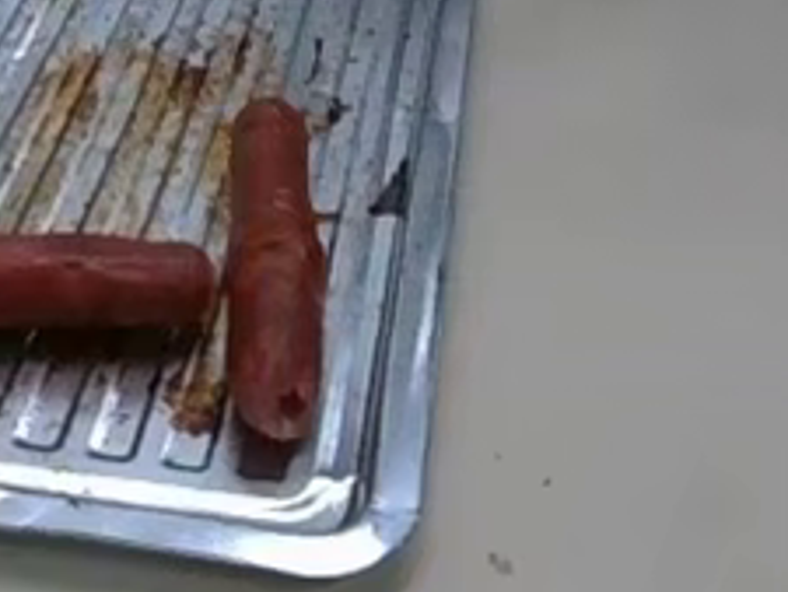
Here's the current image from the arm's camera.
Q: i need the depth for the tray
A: ~0.321 m
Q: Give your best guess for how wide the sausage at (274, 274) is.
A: ~0.017 m
